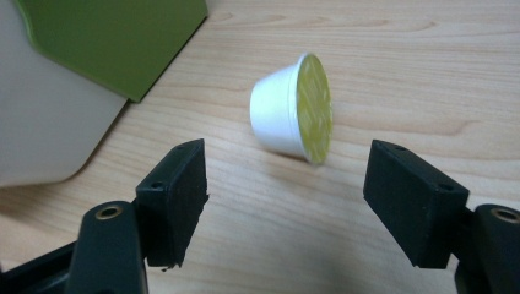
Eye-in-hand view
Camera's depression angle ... 54°
